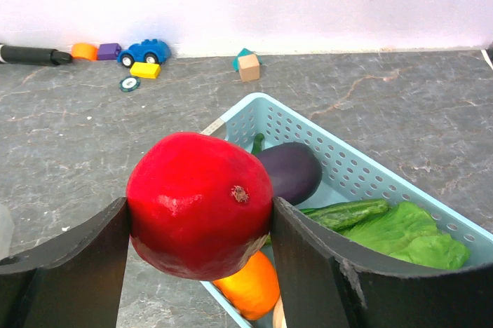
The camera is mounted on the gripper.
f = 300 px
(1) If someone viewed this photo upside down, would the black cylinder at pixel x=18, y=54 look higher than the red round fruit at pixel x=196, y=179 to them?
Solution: no
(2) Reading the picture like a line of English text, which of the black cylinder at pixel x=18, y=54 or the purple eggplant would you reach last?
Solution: the purple eggplant
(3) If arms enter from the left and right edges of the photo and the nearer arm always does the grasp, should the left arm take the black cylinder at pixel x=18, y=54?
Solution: yes
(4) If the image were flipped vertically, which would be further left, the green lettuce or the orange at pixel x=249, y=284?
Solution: the orange
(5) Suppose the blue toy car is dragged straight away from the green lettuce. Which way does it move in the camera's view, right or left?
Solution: left
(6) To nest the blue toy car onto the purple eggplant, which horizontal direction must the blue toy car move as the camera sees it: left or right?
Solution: right
